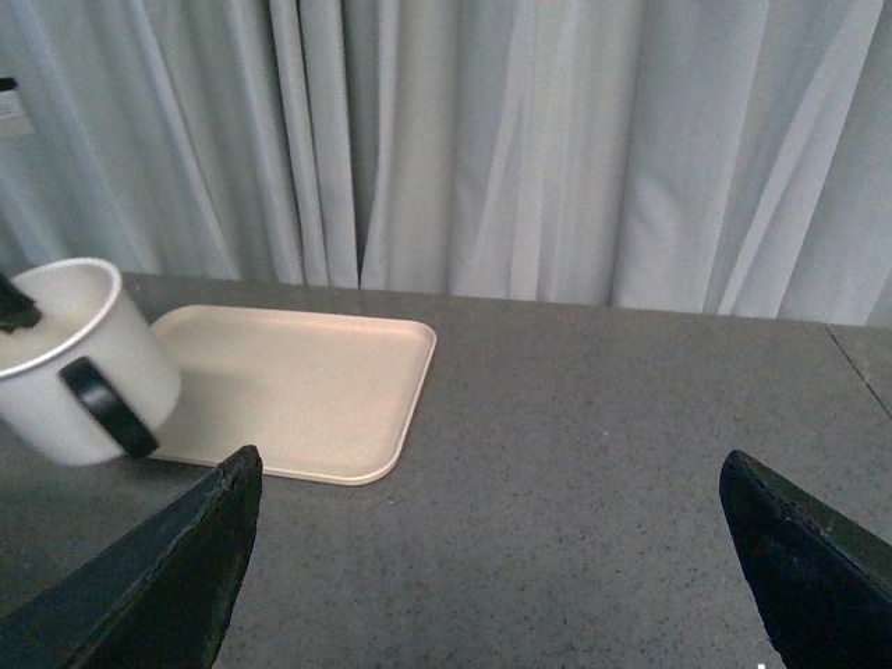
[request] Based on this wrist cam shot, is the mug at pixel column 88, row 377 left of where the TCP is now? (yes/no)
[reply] Yes.
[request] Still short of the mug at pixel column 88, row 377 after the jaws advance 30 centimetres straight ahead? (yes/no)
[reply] No.
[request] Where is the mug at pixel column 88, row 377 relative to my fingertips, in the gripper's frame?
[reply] Left 20.6 centimetres, then down 9.9 centimetres, then forward 17.6 centimetres.
